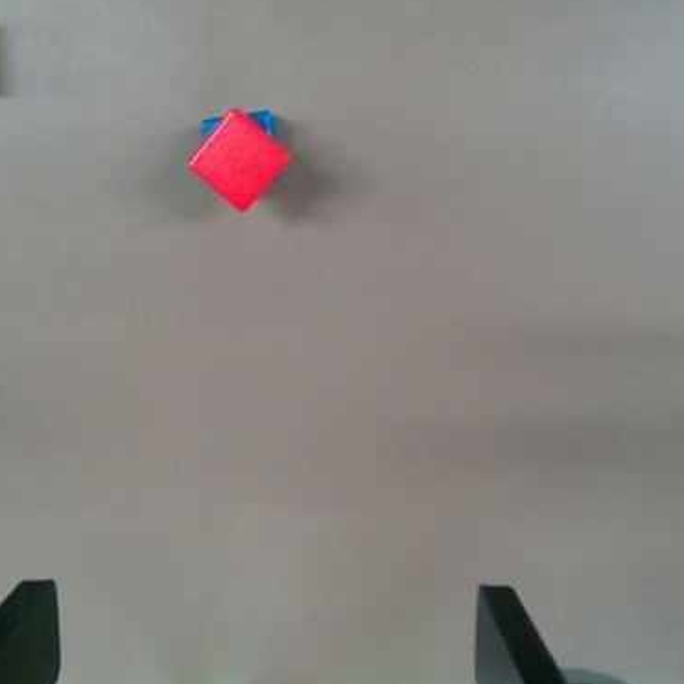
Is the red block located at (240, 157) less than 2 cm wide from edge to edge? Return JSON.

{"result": false}

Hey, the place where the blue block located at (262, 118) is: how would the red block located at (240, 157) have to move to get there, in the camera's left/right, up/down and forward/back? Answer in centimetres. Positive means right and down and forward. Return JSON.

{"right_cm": 1.1, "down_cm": -3.9, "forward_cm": 4.1}

